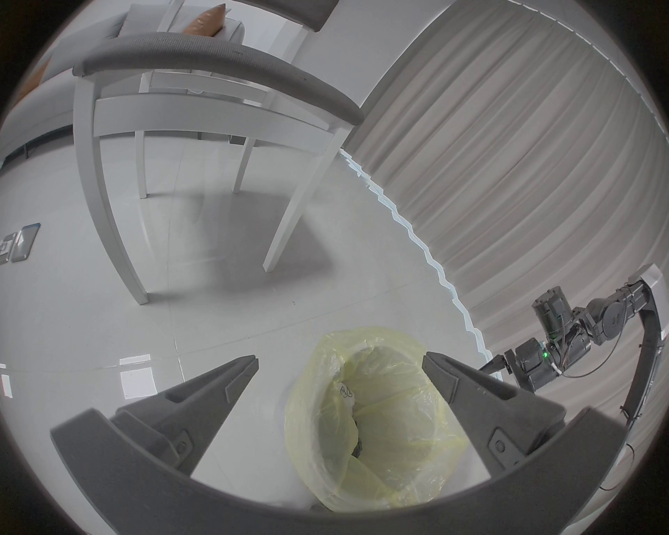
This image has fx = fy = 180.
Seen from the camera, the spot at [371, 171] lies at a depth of 160 centimeters.
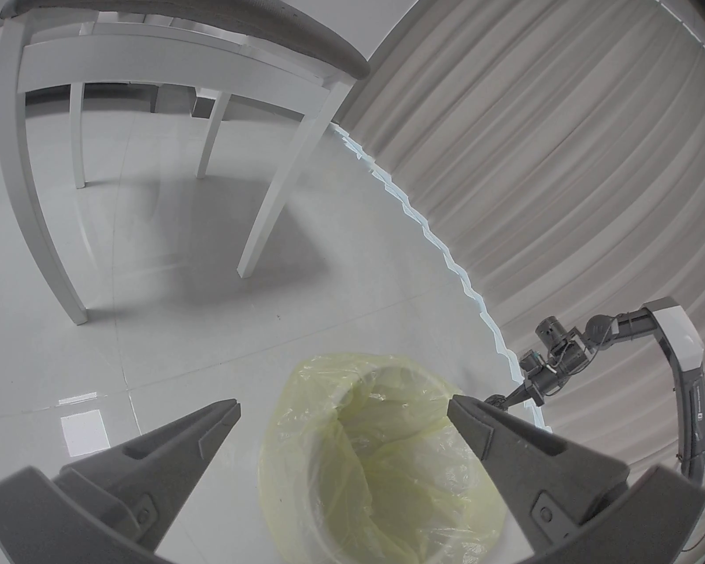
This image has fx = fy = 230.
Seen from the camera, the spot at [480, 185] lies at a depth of 116 centimeters.
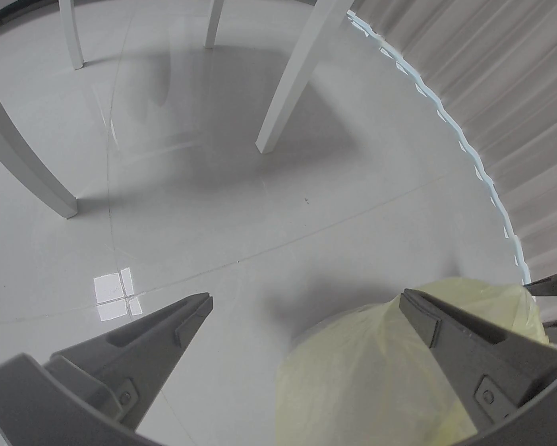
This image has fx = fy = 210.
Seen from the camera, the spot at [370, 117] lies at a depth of 54 centimeters.
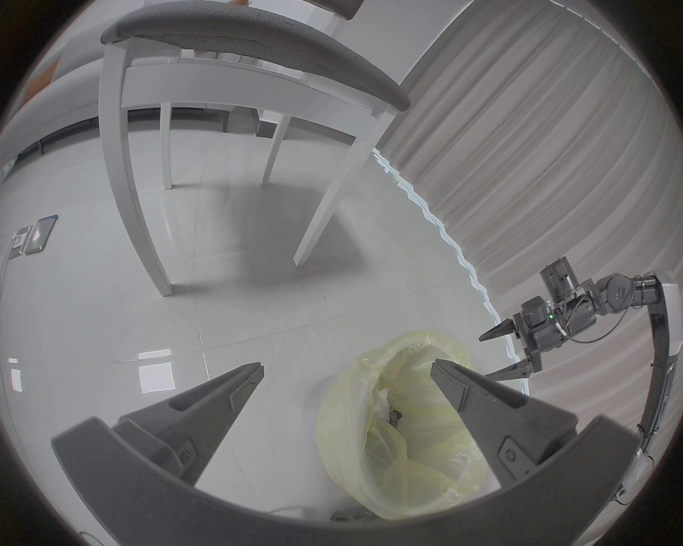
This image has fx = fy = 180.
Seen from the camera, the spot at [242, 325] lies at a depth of 35 centimeters.
